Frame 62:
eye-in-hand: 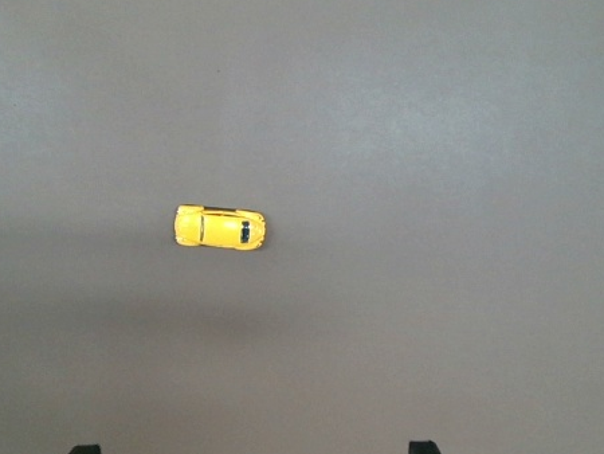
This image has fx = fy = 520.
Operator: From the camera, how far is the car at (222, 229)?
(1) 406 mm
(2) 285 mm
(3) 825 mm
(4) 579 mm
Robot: (4) 579 mm
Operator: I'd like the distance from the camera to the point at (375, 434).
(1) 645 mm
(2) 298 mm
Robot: (1) 645 mm
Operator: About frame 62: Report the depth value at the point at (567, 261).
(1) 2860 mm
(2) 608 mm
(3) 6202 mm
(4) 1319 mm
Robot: (2) 608 mm
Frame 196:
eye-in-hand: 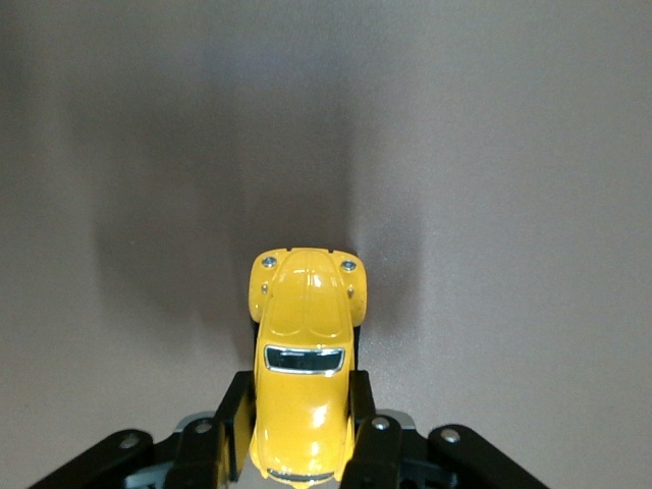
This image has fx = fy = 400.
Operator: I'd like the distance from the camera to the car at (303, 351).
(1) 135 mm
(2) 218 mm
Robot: (1) 135 mm
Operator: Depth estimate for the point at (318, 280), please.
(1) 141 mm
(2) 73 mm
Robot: (1) 141 mm
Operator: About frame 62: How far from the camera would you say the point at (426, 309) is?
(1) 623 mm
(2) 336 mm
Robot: (1) 623 mm
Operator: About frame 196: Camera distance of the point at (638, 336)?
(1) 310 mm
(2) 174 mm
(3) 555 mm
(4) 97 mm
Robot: (2) 174 mm
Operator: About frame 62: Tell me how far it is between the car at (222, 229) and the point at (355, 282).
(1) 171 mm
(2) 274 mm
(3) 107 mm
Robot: (1) 171 mm
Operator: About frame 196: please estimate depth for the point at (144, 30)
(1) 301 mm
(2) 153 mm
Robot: (2) 153 mm
